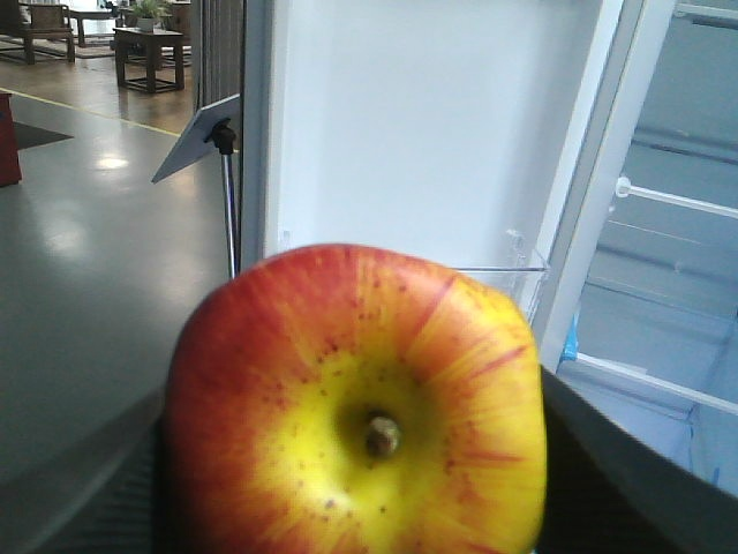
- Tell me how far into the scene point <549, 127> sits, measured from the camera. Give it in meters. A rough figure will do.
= 0.58
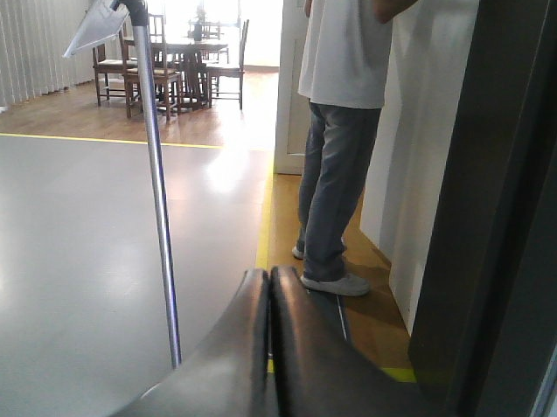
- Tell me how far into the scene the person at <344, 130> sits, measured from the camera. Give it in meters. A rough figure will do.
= 1.47
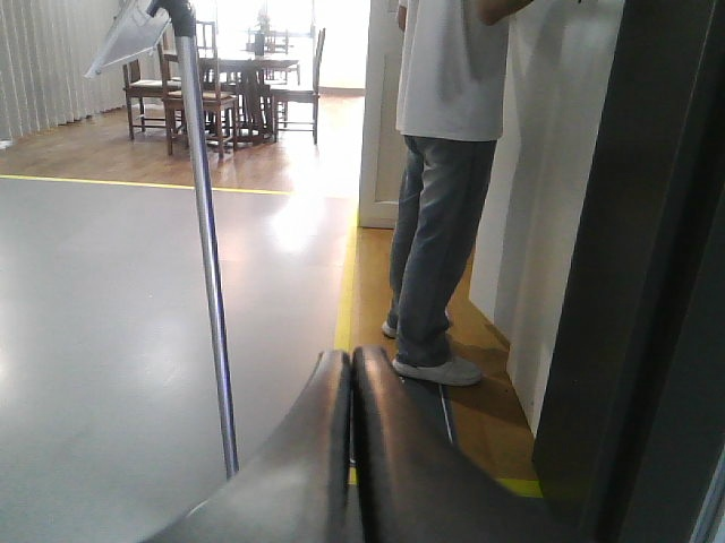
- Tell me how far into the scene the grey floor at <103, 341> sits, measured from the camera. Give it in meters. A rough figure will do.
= 1.91
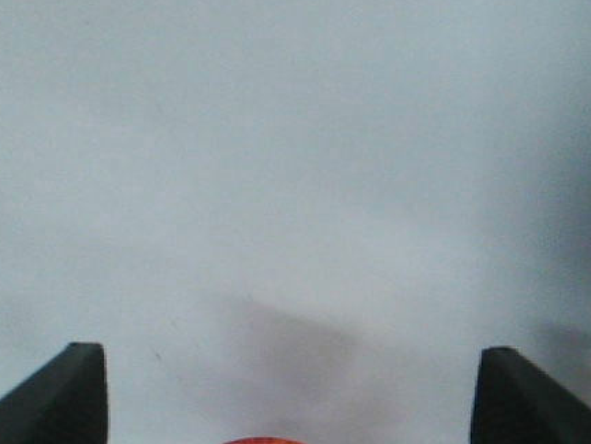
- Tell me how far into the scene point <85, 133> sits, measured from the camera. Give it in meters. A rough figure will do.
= 0.19
